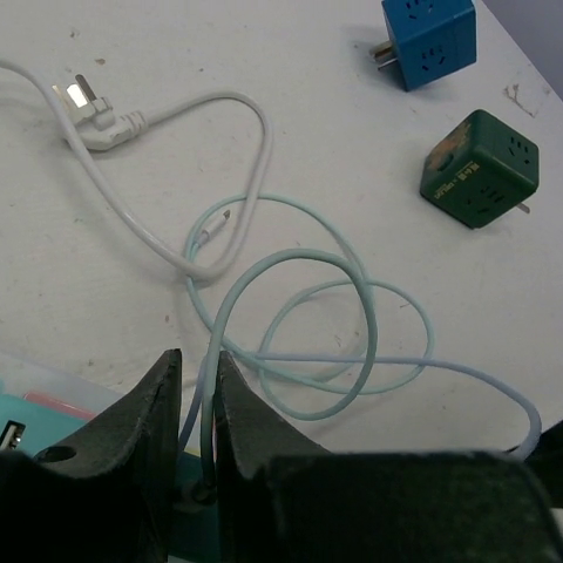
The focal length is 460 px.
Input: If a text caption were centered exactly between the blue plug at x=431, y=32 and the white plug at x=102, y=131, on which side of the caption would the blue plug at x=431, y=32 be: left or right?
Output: right
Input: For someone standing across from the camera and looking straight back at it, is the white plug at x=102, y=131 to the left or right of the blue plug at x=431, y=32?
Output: right
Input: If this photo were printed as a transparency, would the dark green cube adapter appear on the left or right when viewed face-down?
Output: left
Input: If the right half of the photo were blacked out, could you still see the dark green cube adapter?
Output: no
